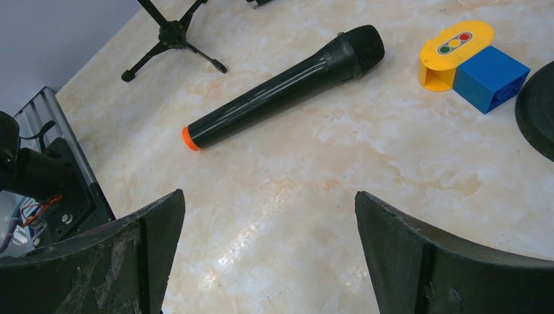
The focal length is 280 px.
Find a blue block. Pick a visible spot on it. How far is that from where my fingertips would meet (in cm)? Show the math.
Where the fingertips would meet: pixel (269, 198), depth ≈ 14.9 cm
Blue block: pixel (491, 75), depth ≈ 22.5 cm
Forward = object depth - fingertip depth = 22.5 - 14.9 = 7.6 cm
Right of the fingertips ≈ 17.7 cm
Down from the fingertips ≈ -8.8 cm
Straight-line distance = sqrt(forward^2 + right^2 + down^2) = sqrt(7.6^2 + 17.7^2 + (-8.8)^2) = 21.2 cm
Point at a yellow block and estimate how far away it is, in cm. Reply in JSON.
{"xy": [466, 38], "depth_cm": 24.7}
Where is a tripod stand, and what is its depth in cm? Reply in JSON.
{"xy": [174, 29], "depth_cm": 42.4}
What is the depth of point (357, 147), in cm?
27.9
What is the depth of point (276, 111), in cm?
32.1
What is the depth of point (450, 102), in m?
0.26
